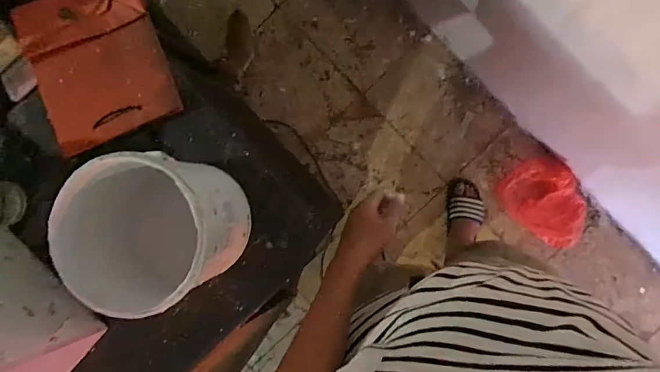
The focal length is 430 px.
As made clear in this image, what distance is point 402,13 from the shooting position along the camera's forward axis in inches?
54.55

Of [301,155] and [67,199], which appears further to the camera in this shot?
[301,155]

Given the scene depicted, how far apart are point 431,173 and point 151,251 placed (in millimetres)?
1028

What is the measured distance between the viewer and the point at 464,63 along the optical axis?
4.619ft

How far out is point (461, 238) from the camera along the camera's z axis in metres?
1.450

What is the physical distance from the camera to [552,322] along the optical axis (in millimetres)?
348

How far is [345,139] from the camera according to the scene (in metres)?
1.459

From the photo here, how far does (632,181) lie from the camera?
54.25 inches

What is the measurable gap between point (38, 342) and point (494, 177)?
4.201ft

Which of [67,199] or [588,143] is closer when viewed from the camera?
[67,199]

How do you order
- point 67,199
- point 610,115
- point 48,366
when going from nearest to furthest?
point 67,199 < point 48,366 < point 610,115

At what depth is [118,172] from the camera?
1.839ft

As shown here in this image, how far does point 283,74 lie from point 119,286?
37.10 inches

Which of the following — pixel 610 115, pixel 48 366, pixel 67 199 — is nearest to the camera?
pixel 67 199

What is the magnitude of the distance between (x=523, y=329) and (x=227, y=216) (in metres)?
0.376

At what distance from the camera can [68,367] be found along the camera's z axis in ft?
2.267

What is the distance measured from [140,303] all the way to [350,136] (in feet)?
3.178

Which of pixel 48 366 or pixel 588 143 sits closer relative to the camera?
pixel 48 366

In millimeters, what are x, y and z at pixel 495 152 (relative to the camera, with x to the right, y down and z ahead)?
(544, -110, 1415)

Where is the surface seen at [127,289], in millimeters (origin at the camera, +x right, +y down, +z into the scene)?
(-285, 146, 605)

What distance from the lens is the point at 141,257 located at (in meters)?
0.619

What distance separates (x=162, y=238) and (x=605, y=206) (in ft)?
4.698

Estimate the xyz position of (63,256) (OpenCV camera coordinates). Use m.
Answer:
(-0.317, 0.084, 0.510)
